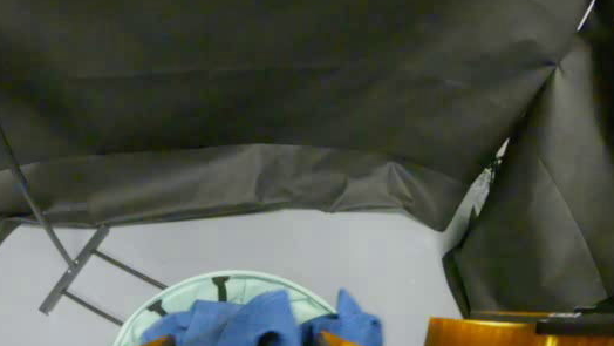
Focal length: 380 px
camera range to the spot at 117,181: 81 cm
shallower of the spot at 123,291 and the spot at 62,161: the spot at 62,161
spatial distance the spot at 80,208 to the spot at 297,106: 63 cm
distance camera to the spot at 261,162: 89 cm
